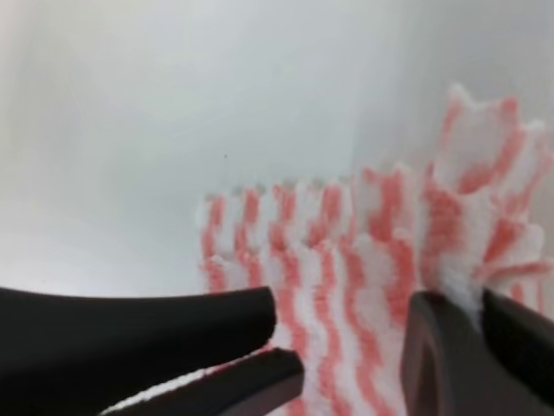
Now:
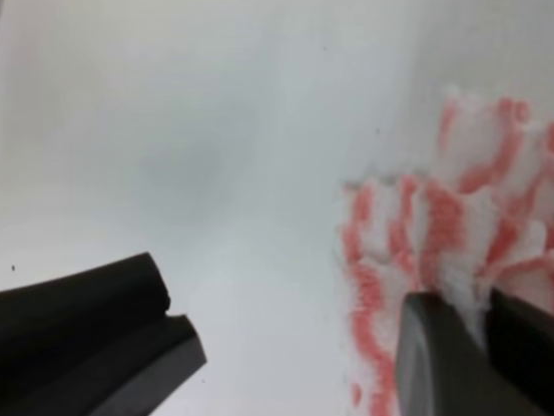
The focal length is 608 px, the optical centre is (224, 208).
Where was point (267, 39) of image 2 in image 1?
[145, 75]
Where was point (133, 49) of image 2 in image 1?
[38, 80]
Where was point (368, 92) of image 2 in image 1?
[219, 121]
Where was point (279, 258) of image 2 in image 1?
[153, 258]
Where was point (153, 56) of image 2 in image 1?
[54, 87]
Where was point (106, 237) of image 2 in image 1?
[13, 245]
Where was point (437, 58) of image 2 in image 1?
[268, 95]
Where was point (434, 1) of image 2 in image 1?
[266, 49]
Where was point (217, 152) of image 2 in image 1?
[106, 170]
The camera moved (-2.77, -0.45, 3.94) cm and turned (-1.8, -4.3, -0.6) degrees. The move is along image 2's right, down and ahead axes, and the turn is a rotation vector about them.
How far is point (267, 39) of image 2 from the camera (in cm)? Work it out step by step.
Match in image 1: (145, 75)
Lens distortion: small
Without the rotation = (145, 75) rotated by (1.8, 4.3, 0.6) degrees = (192, 55)
Disparity in x = 192 − 267 = -75 px
Pixels from centre = 192 − 224 = -32 px
Depth = (focal length × move right − pixels from centre × move ahead) ÷ disparity = (608 × (-2.77) − (-32) × 3.94) ÷ (-75) = (-1684.16 − (-126.08)) ÷ (-75) = -1558.08 ÷ (-75) = 20.8 cm
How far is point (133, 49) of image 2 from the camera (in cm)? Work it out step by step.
Match in image 1: (38, 80)
Lens distortion: small
Without the rotation = (38, 80) rotated by (1.8, 4.3, 0.6) degrees = (87, 61)
Disparity in x = 87 − 133 = -46 px
Pixels from centre = 87 − 224 = -137 px
Depth = (focal length × move right − pixels from centre × move ahead) ÷ disparity = (608 × (-2.77) − (-137) × 3.94) ÷ (-46) = (-1684.16 − (-539.78)) ÷ (-46) = -1144.38 ÷ (-46) = 24.9 cm
